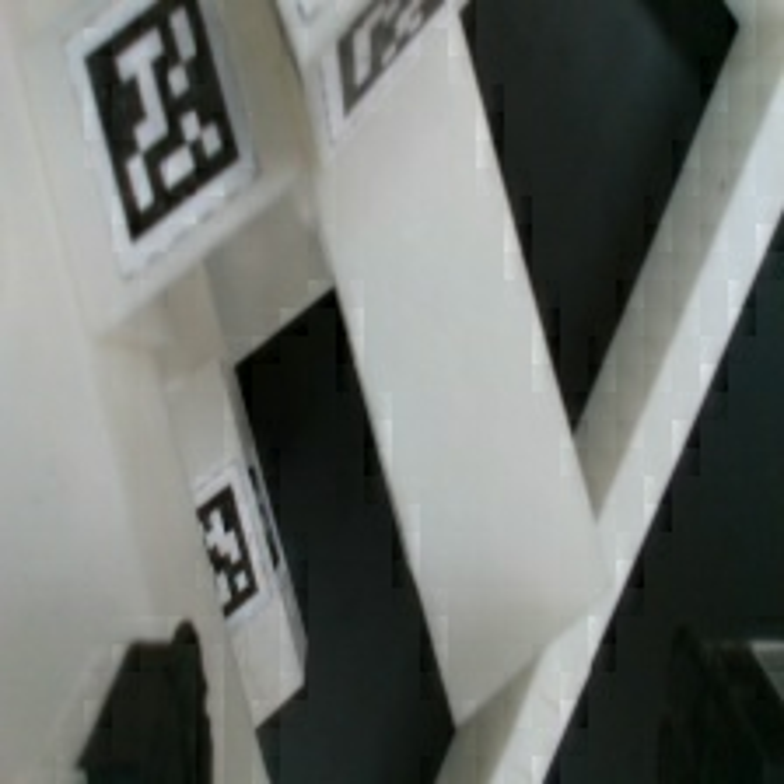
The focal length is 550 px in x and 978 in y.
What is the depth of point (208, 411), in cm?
16.2
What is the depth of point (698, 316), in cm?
19.8
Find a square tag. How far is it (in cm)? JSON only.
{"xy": [166, 124], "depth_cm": 9.2}
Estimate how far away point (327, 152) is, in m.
0.094
